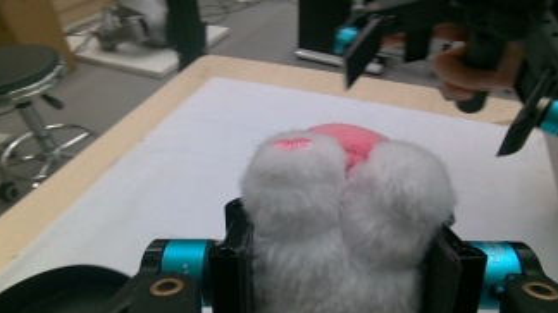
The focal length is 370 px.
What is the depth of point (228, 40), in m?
2.461
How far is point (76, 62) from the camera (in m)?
2.121
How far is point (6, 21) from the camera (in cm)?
168.3
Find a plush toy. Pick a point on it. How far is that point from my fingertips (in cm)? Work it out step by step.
Where the fingertips would meet: pixel (329, 226), depth ≈ 11.2 cm
Plush toy: pixel (343, 250), depth ≈ 8.3 cm
Forward = object depth - fingertip depth = 8.3 - 11.2 = -2.9 cm
Right of the fingertips ≈ 0.0 cm
Down from the fingertips ≈ 0.3 cm
Straight-line distance = sqrt(forward^2 + right^2 + down^2) = sqrt((-2.9)^2 + 0.0^2 + 0.3^2) = 2.9 cm
